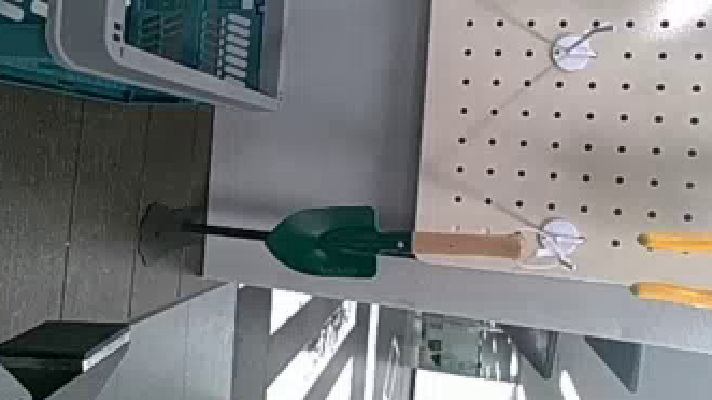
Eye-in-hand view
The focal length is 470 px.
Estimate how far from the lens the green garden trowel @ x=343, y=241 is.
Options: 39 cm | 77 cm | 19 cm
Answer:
39 cm
